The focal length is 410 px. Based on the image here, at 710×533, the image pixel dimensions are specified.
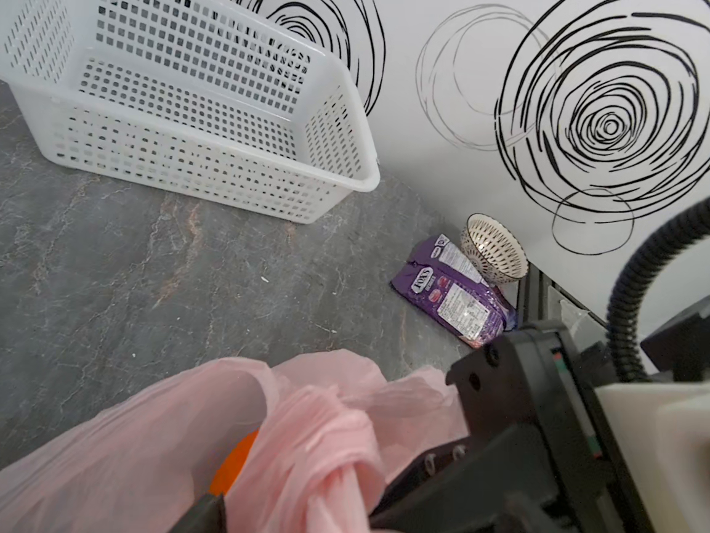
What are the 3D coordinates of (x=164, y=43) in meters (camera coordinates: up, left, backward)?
(0.258, 0.236, -0.520)

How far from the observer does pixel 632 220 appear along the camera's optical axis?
0.655m

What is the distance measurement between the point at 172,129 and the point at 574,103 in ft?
1.797

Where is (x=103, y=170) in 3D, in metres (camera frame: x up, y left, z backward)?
(0.085, 0.238, -0.399)

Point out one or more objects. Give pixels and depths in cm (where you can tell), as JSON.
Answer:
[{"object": "white perforated basket", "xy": [172, 91], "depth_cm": 53.5}, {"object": "small patterned bowl", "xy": [493, 248], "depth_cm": 62.4}, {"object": "knot", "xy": [343, 465]}, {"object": "purple packet", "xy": [451, 296], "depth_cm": 53.6}]

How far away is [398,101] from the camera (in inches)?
27.18

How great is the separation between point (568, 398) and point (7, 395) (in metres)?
0.336

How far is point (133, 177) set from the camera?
411 mm

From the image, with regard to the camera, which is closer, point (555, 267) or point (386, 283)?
point (386, 283)

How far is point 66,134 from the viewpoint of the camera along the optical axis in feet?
1.168

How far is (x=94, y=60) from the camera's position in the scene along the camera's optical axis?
496 millimetres

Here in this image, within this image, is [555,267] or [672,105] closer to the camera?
[672,105]

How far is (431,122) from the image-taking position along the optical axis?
0.689 metres

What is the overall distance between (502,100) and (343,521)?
649 millimetres

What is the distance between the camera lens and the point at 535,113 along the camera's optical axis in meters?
0.625

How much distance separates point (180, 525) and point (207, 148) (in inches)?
13.65

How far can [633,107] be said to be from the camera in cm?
57.7

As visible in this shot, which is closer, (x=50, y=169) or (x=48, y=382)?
(x=48, y=382)
